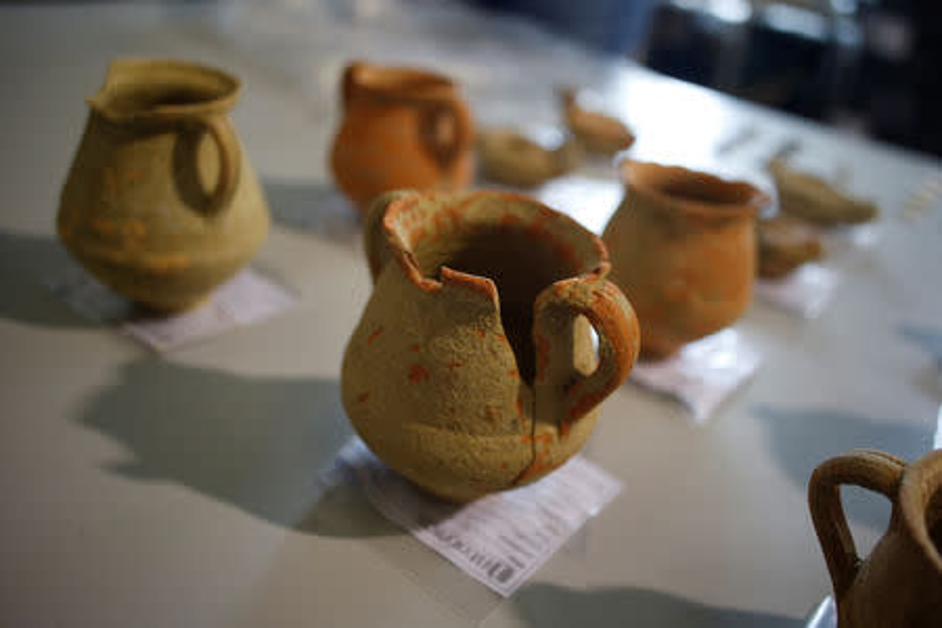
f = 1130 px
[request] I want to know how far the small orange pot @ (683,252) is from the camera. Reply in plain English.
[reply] Estimated at 55.6 centimeters.
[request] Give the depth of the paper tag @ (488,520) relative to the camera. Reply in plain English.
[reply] I'd say 49.0 centimeters.
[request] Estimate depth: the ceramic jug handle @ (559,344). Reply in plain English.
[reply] Looks like 43.9 centimeters.
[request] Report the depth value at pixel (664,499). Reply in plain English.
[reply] 52.9 centimeters or so.
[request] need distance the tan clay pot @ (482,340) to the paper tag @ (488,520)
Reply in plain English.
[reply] Straight line: 9.7 centimeters.
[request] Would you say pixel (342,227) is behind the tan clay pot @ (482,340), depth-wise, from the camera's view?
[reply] Yes
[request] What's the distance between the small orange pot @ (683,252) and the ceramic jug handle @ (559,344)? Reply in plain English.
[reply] 14.4 centimeters
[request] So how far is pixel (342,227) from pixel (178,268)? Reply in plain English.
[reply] roughly 19.8 centimeters
